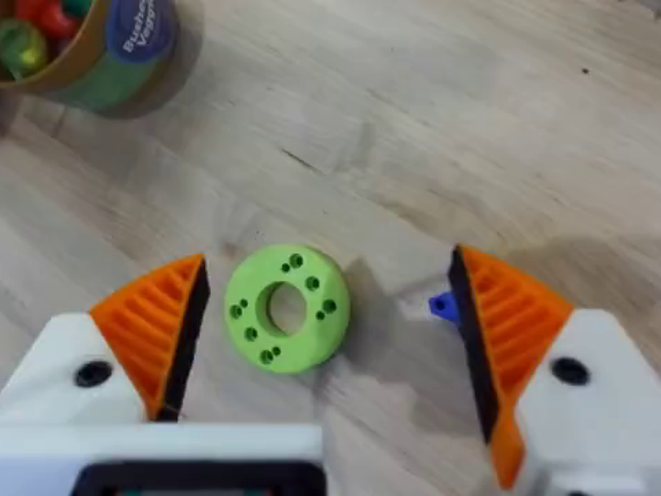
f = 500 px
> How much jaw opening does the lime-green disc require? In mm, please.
90
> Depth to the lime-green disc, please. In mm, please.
346
